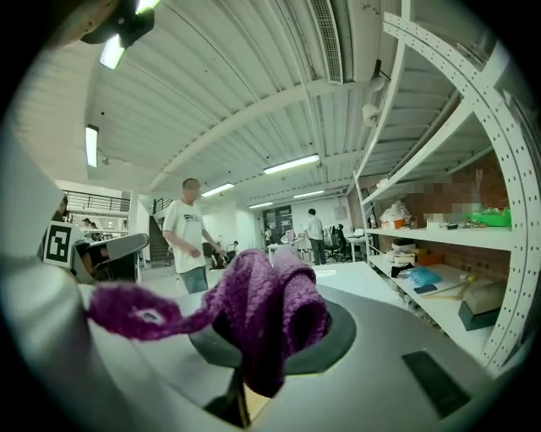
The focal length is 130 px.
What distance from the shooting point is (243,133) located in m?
2.055

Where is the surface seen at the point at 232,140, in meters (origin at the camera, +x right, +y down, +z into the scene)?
(-0.803, -1.482, 2.184)

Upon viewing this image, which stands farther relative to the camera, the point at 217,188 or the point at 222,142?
the point at 217,188

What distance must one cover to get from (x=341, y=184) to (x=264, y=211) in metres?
3.607

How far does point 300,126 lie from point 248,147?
1.116m

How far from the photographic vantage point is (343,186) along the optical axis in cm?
497.8

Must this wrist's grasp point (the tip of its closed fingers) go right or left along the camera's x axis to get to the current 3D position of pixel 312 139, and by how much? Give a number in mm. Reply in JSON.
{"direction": "right", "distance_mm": 810}

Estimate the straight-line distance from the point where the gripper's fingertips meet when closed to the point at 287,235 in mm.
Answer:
4530

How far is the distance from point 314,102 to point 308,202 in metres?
4.457

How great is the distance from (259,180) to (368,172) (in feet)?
10.111

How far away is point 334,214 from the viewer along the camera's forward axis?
18.084 ft

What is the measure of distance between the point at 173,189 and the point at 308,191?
202.46 inches

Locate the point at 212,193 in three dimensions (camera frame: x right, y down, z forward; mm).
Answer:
(-1819, -697, 3555)

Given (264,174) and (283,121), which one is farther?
(264,174)

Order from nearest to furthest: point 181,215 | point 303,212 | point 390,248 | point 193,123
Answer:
1. point 181,215
2. point 193,123
3. point 390,248
4. point 303,212

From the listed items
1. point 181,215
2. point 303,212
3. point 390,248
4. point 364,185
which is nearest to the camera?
point 181,215

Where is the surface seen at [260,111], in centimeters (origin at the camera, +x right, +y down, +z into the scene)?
(-17.2, -141.2, 141.8)

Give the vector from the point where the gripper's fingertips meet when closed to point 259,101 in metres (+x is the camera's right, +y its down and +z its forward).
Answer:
(-0.181, -1.637, 1.282)

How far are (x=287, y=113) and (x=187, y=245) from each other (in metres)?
2.294

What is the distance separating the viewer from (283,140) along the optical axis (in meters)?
2.348

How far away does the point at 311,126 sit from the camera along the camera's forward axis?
199.5 cm

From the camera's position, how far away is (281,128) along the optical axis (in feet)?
6.659

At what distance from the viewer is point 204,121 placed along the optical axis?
62.58 inches

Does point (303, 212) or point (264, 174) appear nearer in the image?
point (264, 174)

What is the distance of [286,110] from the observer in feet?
5.391

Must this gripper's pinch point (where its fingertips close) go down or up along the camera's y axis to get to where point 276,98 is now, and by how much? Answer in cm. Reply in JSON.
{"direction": "up", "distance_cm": 160.7}

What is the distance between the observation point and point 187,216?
1213 millimetres
